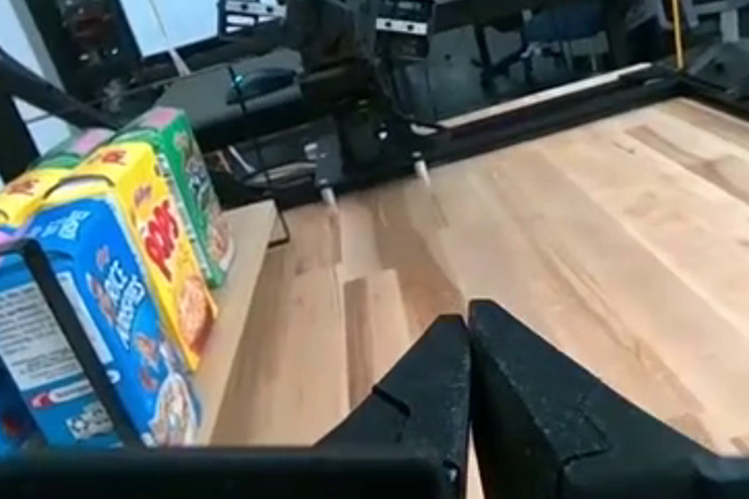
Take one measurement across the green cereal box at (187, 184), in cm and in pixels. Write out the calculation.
True span ≈ 13.3 cm
Edge pixels: (143, 114), (233, 256)
Span in pixels = √((233 − 143)² + (256 − 114)²) = 168 px
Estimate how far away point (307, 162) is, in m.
0.904
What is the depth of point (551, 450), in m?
0.063
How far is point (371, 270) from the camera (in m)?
0.565
